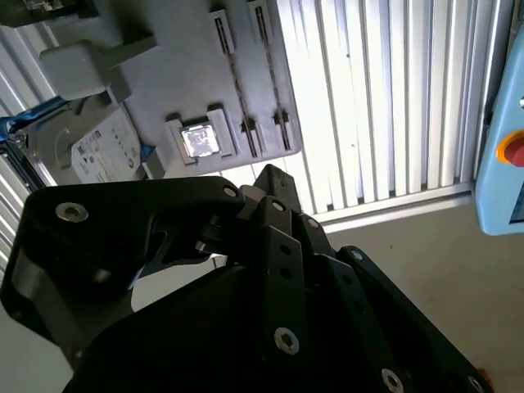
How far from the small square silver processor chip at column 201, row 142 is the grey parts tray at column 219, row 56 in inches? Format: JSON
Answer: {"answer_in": 3.5}
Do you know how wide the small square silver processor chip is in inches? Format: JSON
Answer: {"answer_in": 1.3}
